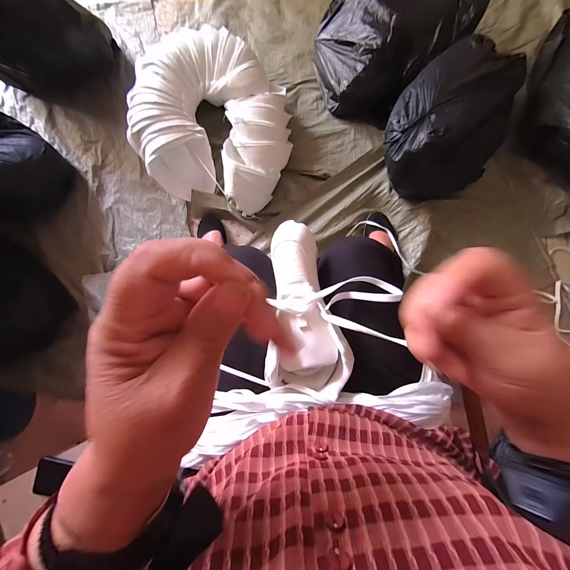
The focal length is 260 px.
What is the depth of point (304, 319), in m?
0.309
